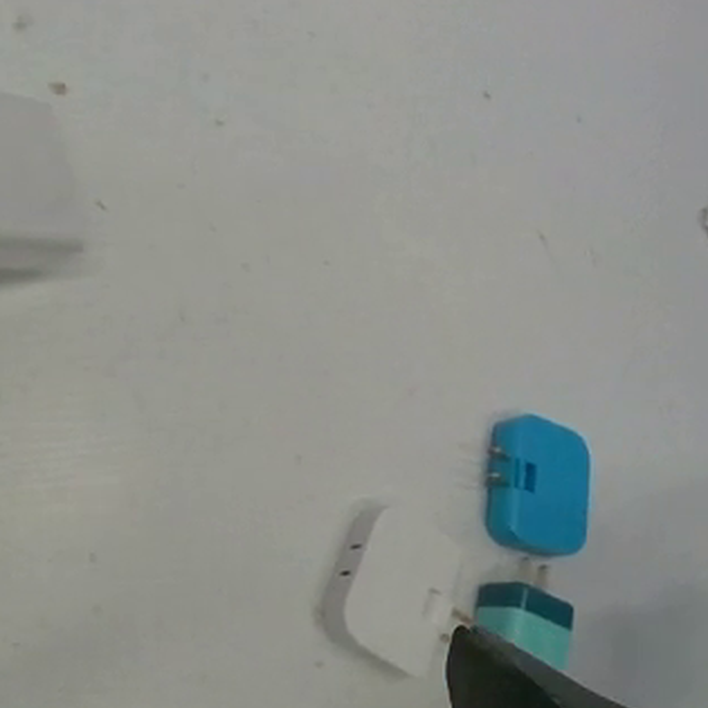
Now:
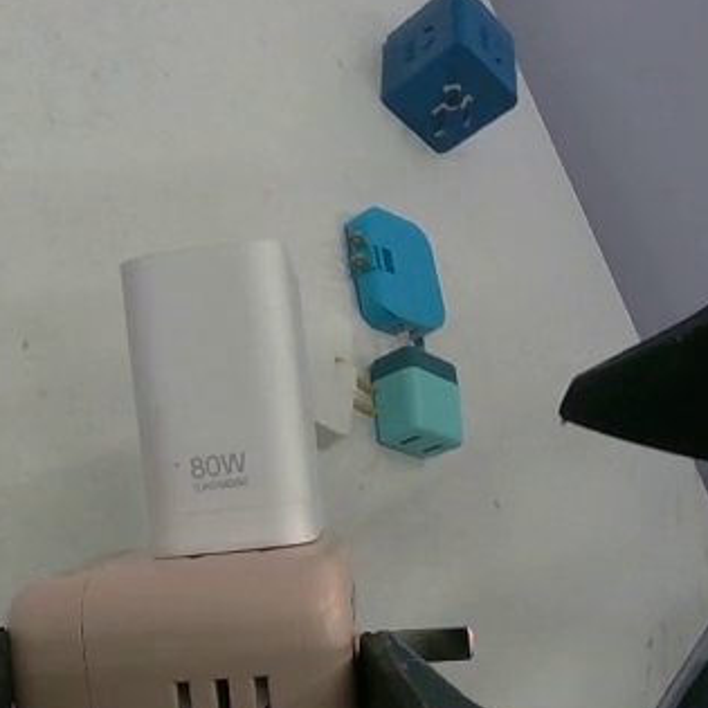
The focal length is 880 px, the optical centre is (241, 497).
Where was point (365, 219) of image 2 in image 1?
[515, 426]
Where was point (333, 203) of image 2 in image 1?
[486, 397]
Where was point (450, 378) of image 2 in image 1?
[563, 622]
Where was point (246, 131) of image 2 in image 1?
[403, 322]
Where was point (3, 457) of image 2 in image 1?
[38, 672]
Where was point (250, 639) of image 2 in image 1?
out of view
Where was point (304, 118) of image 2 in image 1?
[479, 303]
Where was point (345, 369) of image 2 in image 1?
[438, 601]
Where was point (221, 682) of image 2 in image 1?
out of view
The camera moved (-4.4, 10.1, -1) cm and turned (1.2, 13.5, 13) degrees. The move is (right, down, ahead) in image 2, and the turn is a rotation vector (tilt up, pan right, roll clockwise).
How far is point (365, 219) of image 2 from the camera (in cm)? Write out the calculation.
Same point in image 1: (515, 426)
Lens distortion: small
Without the rotation = (515, 426) rotated by (-1.2, -13.5, -13) degrees = (281, 413)
Parallax in y = 413 - 219 = 194 px
Pixels from centre = 413 - 497 = -84 px
Depth = (focal length · move down - pixels from centre · move ahead) / parallax = (880 · 10.1 - (-84) · (-1)) / 194 = (8888 - 84) / 194 = 8804 / 194 = 45.4 cm
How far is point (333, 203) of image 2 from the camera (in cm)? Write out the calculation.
Same point in image 1: (486, 397)
Lens distortion: small
Without the rotation = (486, 397) rotated by (-1.2, -13.5, -13) degrees = (249, 391)
Parallax in y = 391 - 203 = 188 px
Pixels from centre = 391 - 497 = -106 px
Depth = (focal length · move down - pixels from centre · move ahead) / parallax = (880 · 10.1 - (-106) · (-1)) / 188 = (8888 - 106) / 188 = 8782 / 188 = 46.7 cm
